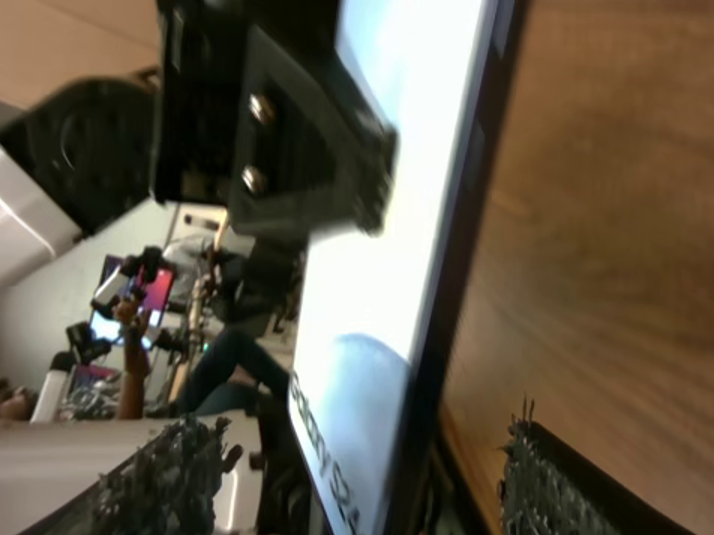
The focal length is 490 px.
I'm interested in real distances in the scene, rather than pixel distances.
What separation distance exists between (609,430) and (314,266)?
0.240 m

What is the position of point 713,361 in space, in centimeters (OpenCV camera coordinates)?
(18.2, 4.8, 24.2)

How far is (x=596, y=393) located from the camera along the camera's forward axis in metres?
0.299

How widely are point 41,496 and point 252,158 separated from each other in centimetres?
25.6

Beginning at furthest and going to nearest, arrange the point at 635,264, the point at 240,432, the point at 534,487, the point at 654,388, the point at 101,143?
the point at 240,432 → the point at 635,264 → the point at 654,388 → the point at 101,143 → the point at 534,487

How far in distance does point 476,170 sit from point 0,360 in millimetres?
3839

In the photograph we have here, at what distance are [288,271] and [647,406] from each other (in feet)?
12.009

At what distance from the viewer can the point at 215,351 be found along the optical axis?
1995 mm

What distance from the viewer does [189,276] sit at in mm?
3437

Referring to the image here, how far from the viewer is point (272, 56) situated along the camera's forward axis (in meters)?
0.123

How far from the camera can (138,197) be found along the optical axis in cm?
22.0

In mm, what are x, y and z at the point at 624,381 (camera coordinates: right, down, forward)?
(159, 68, 284)

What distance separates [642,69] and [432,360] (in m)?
0.344

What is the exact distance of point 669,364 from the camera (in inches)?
10.30

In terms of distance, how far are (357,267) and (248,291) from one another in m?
3.728

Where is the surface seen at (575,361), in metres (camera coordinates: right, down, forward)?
(0.146, 0.063, 0.320)

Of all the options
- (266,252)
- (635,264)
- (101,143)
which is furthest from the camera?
(266,252)

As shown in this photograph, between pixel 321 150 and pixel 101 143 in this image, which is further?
pixel 101 143

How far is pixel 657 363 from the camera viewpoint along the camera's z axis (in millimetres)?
268

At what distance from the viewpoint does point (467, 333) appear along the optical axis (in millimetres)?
438

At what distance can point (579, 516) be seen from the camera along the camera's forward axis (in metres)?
0.065

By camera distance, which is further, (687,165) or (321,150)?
(687,165)

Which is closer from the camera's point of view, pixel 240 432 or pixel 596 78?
pixel 240 432
